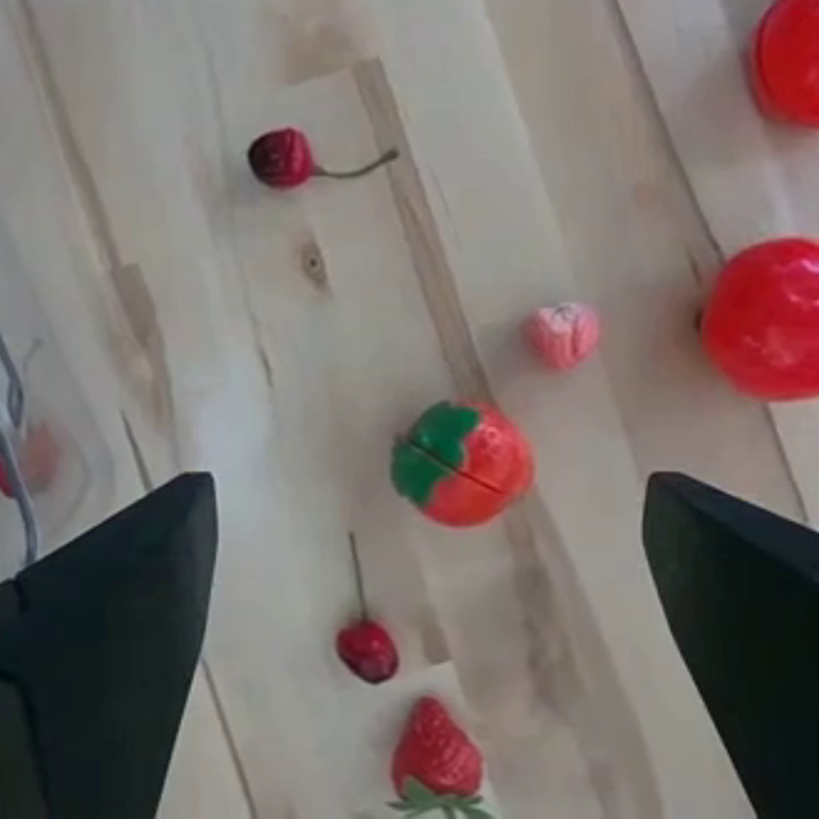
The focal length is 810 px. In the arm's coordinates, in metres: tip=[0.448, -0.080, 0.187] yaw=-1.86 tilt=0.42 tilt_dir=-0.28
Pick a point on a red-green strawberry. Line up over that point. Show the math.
Red-green strawberry: pixel (465, 457)
Going straight down, the gripper lands at: (407, 453)
Error right in the image ~ 0.018 m
Error up in the image ~ -0.001 m
Image right, in the arm's axes = (cos(yaw), sin(yaw)) = (cos(-1.86), sin(-1.86)) = (-0.285, -0.958)
Image up, in the arm's axes = (-sin(yaw), cos(yaw)) = (0.958, -0.285)
Move = error right * image right + error up * image up = 0.018 * (-0.285, -0.958) + (-0.001) * (0.958, -0.285) = (-0.006, -0.017) m
Target = tip + move = (0.448, -0.080) + (-0.006, -0.017) = (0.442, -0.097) m
Distance to move = sqrt((-0.006)**2 + (-0.017)**2) = 0.018 m
Lined up before moving (within 0.02 m)? 0.018 < 0.02, so yes
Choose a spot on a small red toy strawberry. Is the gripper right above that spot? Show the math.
Small red toy strawberry: pixel (438, 760)
Going straight down, the gripper lands at: (407, 453)
Error right in the image ~ 0.010 m
Error up in the image ~ -0.104 m
Image right, in the arm's axes = (cos(yaw), sin(yaw)) = (cos(-1.86), sin(-1.86)) = (-0.285, -0.958)
Image up, in the arm's axes = (-sin(yaw), cos(yaw)) = (0.958, -0.285)
Move = error right * image right + error up * image up = 0.010 * (-0.285, -0.958) + (-0.104) * (0.958, -0.285) = (-0.102, 0.020) m
Target = tip + move = (0.448, -0.080) + (-0.102, 0.020) = (0.346, -0.060) m
Distance to move = sqrt((-0.102)**2 + 0.020**2) = 0.104 m
Lined up (within 0.02 m)? 0.104 >= 0.02, so no
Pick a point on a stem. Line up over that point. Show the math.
Stem: pixel (338, 174)
Going straight down, the gripper lands at: (407, 453)
Error right in the image ~ -0.025 m
Error up in the image ~ 0.103 m
Image right, in the arm's axes = (cos(yaw), sin(yaw)) = (cos(-1.86), sin(-1.86)) = (-0.285, -0.958)
Image up, in the arm's axes = (-sin(yaw), cos(yaw)) = (0.958, -0.285)
Move = error right * image right + error up * image up = -0.025 * (-0.285, -0.958) + 0.103 * (0.958, -0.285) = (0.106, -0.005) m
Target = tip + move = (0.448, -0.080) + (0.106, -0.005) = (0.554, -0.085) m
Distance to move = sqrt(0.106**2 + (-0.005)**2) = 0.106 m
Lined up before moving (within 0.02 m)? 0.106 >= 0.02, so no
